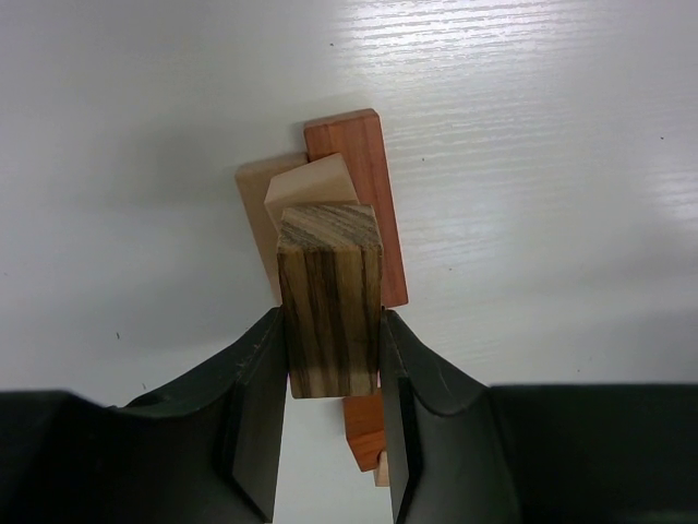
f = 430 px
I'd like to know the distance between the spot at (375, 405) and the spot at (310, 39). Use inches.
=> Roughly 7.1 inches.
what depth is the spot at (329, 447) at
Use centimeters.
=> The depth is 26.5 centimeters.
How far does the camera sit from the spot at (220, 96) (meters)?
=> Roughly 0.167 meters from the viewpoint.
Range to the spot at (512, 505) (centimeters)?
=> About 3.5 centimeters.
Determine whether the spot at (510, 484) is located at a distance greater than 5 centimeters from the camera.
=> No
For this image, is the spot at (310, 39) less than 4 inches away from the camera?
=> No
